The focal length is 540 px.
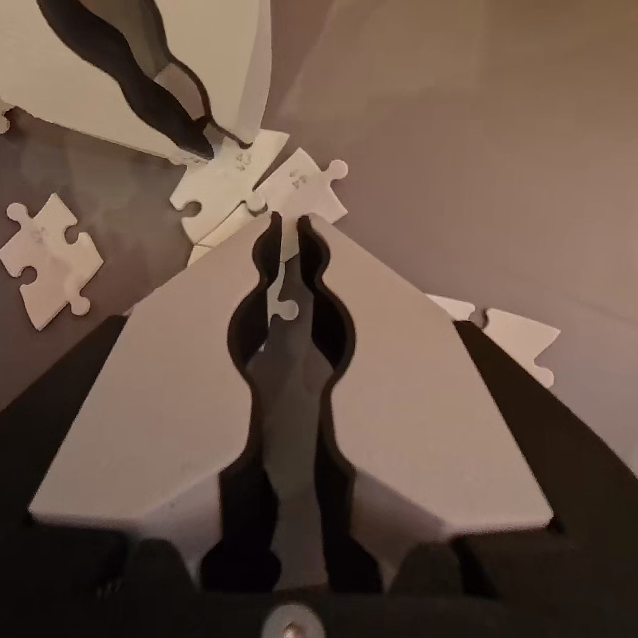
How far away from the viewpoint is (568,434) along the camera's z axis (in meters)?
0.078

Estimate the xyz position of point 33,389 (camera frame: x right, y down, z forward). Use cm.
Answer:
(-4.3, 1.0, 7.9)

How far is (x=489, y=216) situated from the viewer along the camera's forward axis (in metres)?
0.151

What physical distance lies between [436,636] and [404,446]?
25 mm

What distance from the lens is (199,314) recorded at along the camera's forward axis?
95 millimetres

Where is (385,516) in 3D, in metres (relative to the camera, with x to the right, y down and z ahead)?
(0.008, 0.025, 0.071)

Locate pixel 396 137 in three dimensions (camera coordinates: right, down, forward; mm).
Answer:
(22, -53, 151)

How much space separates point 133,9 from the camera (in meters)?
0.155

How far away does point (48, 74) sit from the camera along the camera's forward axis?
0.106 m

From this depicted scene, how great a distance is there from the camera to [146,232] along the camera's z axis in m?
0.157

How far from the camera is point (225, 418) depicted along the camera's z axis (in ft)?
0.254

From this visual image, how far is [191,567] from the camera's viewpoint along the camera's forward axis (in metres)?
0.076

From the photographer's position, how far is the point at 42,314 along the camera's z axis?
15.7 centimetres
